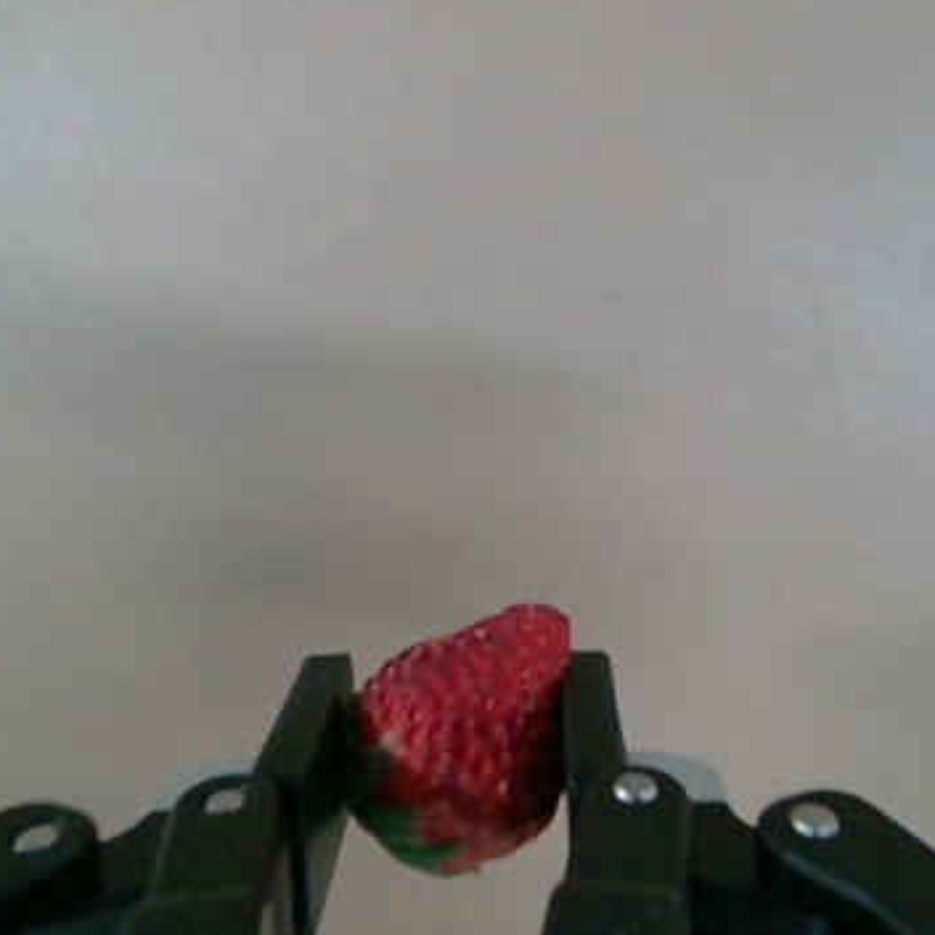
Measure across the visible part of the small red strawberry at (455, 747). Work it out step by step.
Physical size ≈ 3.2 cm
Endpoints: (448, 876), (463, 630)
Apparent size = √((463 - 448)² + (876 - 630)²) = 246 px
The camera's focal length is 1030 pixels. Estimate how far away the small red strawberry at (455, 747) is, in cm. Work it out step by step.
Depth = focal length × physical size / apparent size = 1030 × 3.2 / 246 = 13.4 cm
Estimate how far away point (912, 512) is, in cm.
30.7
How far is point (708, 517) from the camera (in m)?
0.315
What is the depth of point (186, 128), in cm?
33.9
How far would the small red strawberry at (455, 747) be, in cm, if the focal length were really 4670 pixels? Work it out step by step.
Depth = focal length × physical size / apparent size = 4670 × 3.2 / 246 = 60.7 cm
